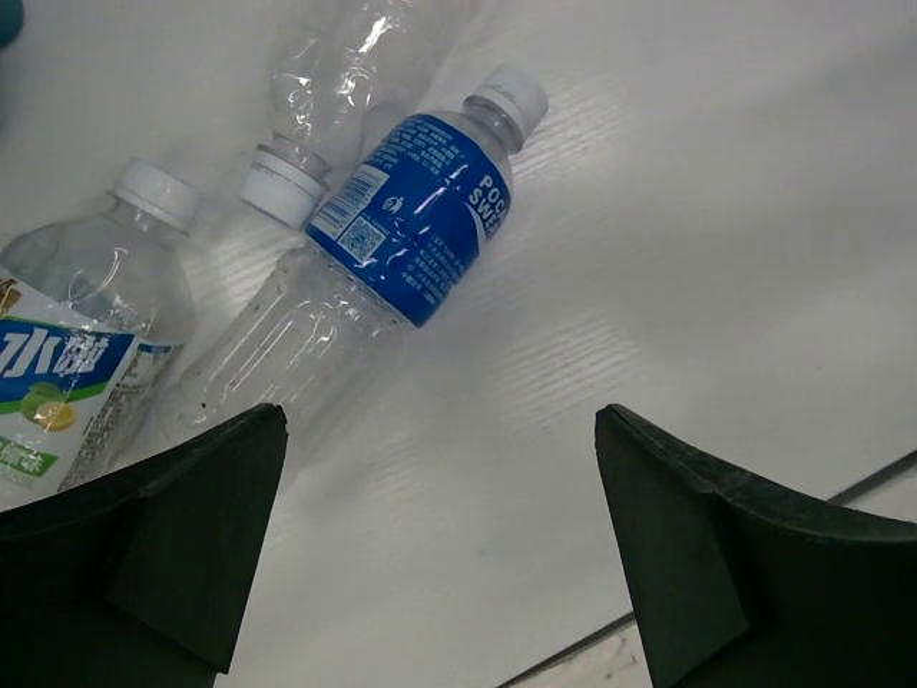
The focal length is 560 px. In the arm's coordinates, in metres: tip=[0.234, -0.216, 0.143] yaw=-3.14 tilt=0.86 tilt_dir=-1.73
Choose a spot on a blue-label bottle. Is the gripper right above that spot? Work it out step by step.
Blue-label bottle: at (416, 215)
Where the gripper would land: (402, 374)
Gap right in the picture ≈ 0.000 m
Gap up in the picture ≈ 0.066 m
Picture right, in the arm's axes = (cos(yaw), sin(yaw)) = (cos(-3.14), sin(-3.14)) = (-1.000, -0.002)
Picture up, in the arm's axes = (-sin(yaw), cos(yaw)) = (0.002, -1.000)
Move = gap right × picture right + gap up × picture up = 0.000 × (-1.000, -0.002) + 0.066 × (0.002, -1.000) = (0.000, -0.066) m
Target = tip + move = (0.234, -0.216) + (0.000, -0.066) = (0.234, -0.282) m
Length of the move = √(0.000² + (-0.066)²) = 0.066 m
Lined up (within 0.02 m)? 0.066 ≥ 0.02, so no
